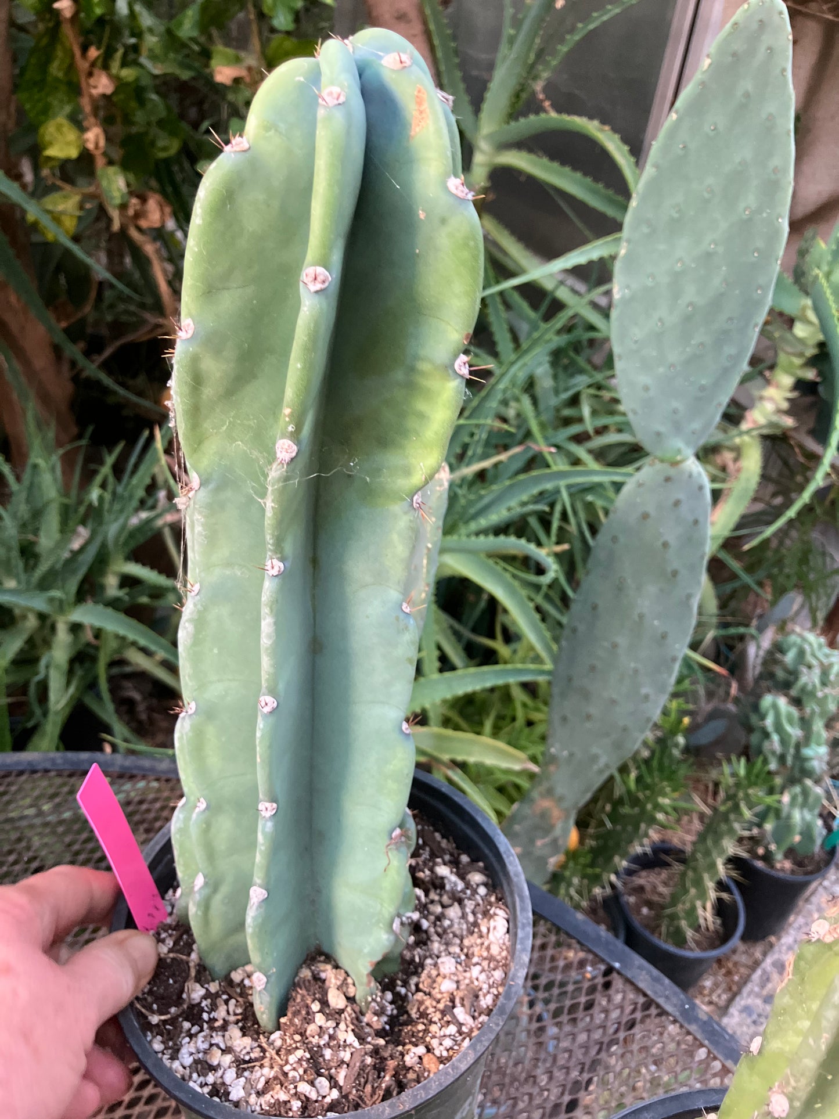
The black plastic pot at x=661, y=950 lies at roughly 75.6 cm from the camera.
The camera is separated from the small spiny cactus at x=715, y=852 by 71.0 cm.
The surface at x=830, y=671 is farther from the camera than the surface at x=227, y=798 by 30.4 cm.
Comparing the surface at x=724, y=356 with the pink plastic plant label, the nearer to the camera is the pink plastic plant label.
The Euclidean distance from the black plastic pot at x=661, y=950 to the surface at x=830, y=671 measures 26.1 cm.
